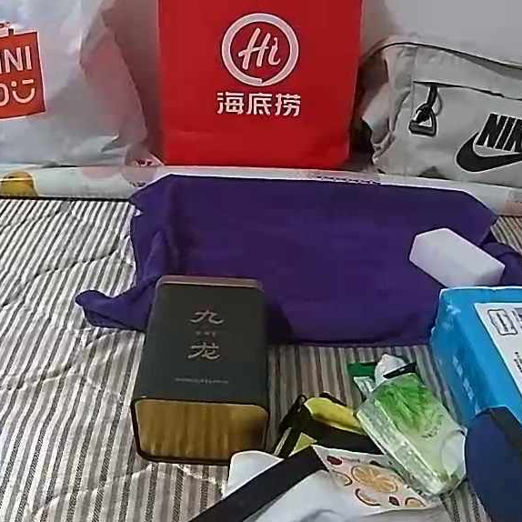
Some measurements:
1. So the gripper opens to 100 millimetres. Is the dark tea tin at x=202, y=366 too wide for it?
no
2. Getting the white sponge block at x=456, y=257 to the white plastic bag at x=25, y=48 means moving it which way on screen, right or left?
left
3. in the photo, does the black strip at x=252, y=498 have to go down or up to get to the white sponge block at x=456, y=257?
up
